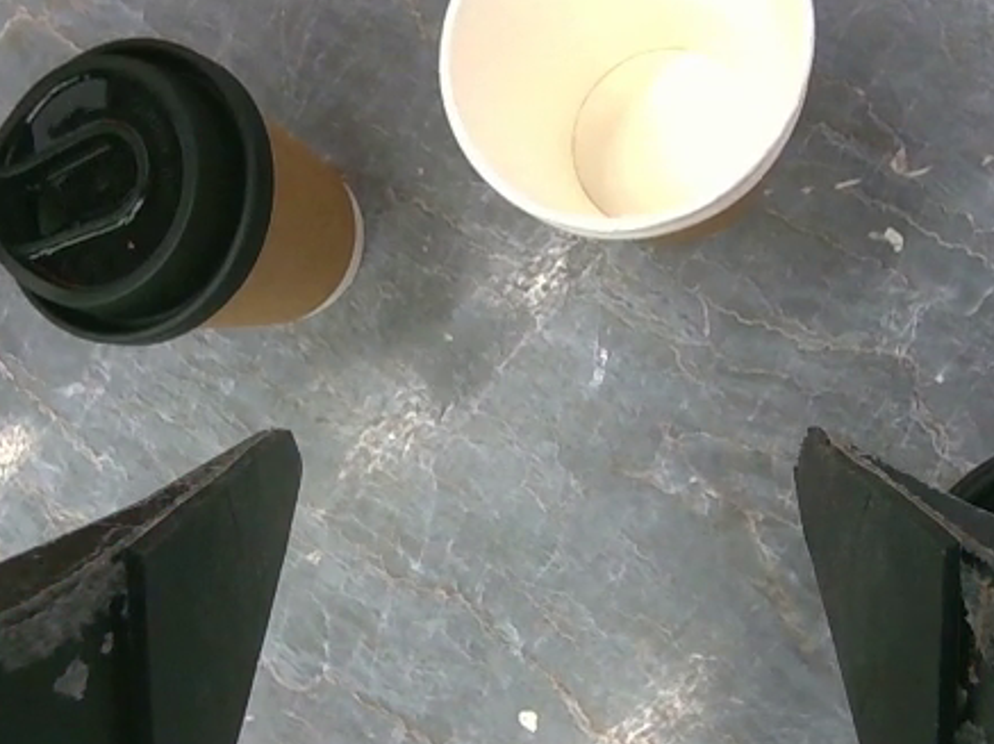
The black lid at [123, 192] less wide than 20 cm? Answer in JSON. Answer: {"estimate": true}
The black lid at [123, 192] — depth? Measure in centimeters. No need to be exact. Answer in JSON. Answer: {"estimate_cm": 24}
